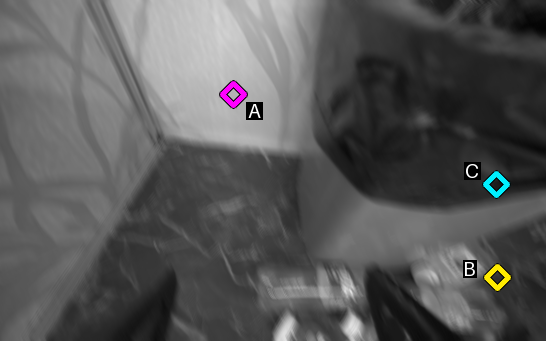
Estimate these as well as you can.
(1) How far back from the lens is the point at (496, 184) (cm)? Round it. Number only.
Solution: 15
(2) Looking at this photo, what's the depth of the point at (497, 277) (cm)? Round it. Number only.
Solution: 40
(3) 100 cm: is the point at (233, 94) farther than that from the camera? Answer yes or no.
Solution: No.
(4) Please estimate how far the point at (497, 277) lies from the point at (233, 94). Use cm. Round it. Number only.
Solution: 71
